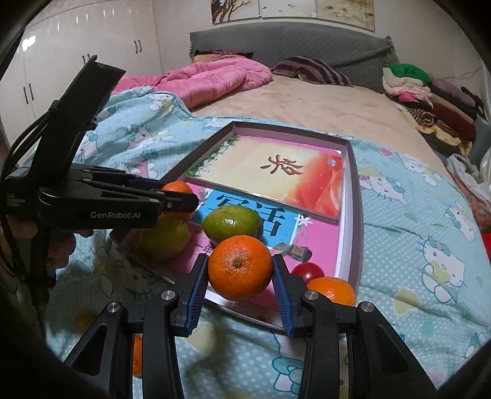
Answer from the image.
the red tomato at pixel <307, 270> observed depth ... 131mm
the striped pillow at pixel <312, 71> observed depth ... 980mm
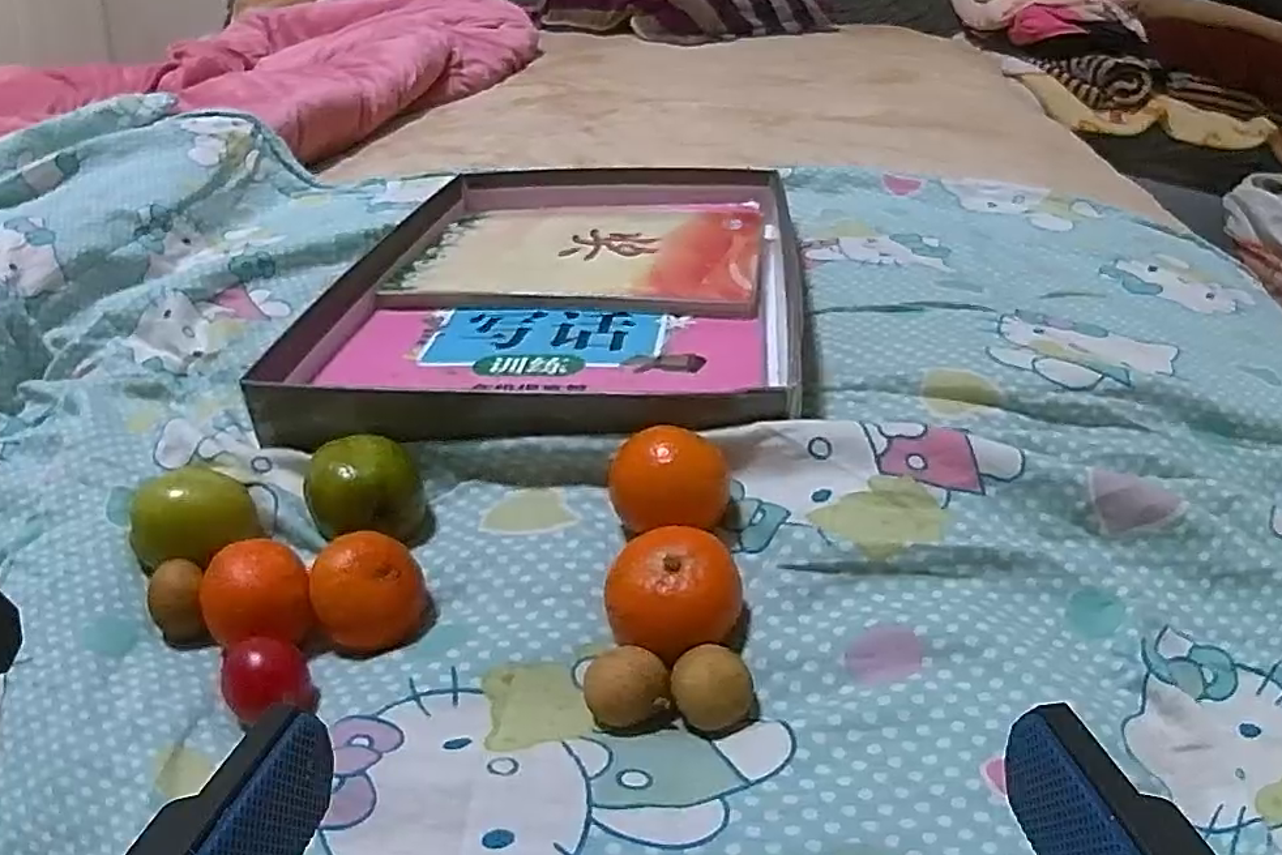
the pink quilt at pixel <324, 72> observed depth ... 766mm
the fruit at pixel <672, 590> observed depth ... 220mm
